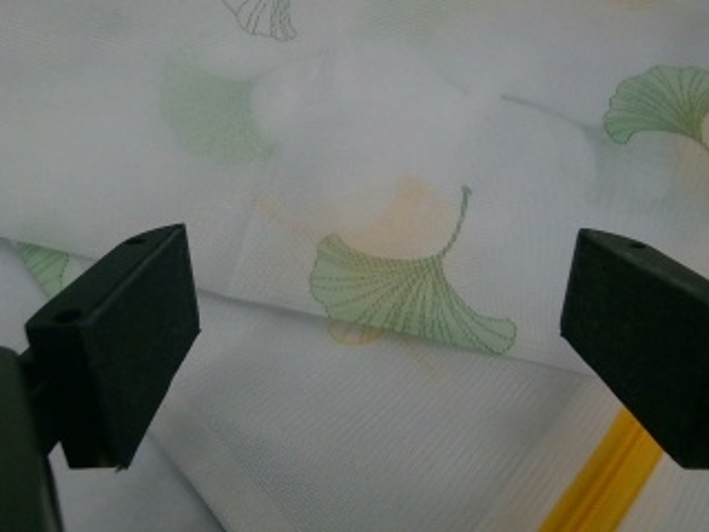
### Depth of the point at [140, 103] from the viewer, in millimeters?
163 millimeters.

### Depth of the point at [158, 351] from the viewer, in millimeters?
83 millimeters.

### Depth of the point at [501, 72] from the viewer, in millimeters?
176 millimeters.

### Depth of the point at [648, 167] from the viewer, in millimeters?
159 millimeters.

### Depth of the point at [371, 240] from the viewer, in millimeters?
141 millimeters.

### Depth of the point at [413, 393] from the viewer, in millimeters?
121 millimeters.

